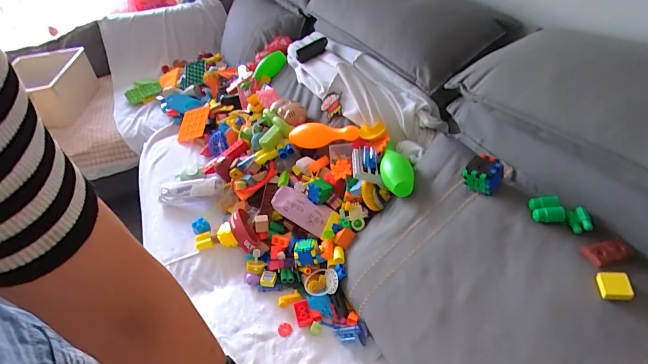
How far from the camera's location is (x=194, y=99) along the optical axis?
4.503ft

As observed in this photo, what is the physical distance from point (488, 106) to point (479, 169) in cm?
14.7

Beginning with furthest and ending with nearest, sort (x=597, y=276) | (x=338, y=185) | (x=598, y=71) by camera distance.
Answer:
(x=338, y=185), (x=598, y=71), (x=597, y=276)

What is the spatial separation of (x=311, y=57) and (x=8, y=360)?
1062 millimetres

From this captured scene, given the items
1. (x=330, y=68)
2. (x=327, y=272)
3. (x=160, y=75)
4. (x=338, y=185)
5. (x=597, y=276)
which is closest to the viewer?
(x=597, y=276)

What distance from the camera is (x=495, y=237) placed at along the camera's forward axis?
57.3cm

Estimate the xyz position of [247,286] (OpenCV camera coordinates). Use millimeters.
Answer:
(-177, 242, 811)

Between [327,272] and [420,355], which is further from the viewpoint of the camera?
[327,272]

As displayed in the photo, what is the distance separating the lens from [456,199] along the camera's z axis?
2.136ft

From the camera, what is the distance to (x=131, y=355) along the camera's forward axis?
0.264 metres

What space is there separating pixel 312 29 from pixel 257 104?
440 millimetres

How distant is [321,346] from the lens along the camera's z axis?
702mm

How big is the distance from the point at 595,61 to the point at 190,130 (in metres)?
1.172

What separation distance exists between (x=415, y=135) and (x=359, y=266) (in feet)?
1.113

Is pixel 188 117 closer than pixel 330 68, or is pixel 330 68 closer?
pixel 330 68

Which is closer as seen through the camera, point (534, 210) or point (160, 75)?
point (534, 210)

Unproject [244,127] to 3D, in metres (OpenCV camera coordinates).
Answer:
(-0.251, -0.174, 1.108)

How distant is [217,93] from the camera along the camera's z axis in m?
1.297

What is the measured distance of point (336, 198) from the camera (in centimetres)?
84.6

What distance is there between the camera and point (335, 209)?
2.833 feet

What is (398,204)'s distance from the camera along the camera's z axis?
740 millimetres

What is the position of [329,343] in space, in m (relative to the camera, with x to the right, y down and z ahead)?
(0.010, 0.325, 0.703)

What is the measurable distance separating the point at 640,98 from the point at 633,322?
30.1 centimetres
